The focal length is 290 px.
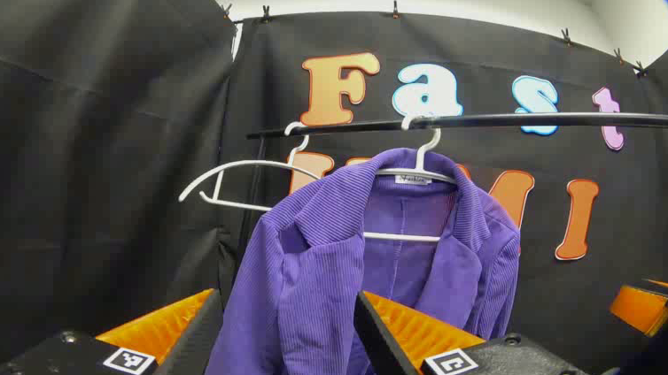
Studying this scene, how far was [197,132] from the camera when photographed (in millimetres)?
897

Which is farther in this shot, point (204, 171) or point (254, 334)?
point (204, 171)

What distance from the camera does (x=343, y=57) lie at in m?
0.977

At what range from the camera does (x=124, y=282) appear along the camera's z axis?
0.560 m

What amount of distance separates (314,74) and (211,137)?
1.593 feet

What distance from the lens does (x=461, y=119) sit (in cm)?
35.3

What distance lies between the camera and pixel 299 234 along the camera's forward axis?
341 mm

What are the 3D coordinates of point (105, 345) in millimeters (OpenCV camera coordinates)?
(-75, 66, 59)

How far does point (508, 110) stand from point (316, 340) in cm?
99.2

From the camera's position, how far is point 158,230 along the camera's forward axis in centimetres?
71.4

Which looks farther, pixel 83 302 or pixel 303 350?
pixel 83 302

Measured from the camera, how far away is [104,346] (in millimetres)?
57

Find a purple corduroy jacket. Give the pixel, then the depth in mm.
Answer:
(337, 286), 318 mm

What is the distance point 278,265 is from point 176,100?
748 mm

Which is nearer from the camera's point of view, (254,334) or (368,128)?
(254,334)

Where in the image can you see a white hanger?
[414, 172]

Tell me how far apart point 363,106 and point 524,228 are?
0.747 metres

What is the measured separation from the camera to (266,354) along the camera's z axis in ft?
1.040

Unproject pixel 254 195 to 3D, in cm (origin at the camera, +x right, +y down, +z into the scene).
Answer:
(-28.0, 3.3, 97.8)

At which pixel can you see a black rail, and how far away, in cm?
(480,123), 33.7 cm
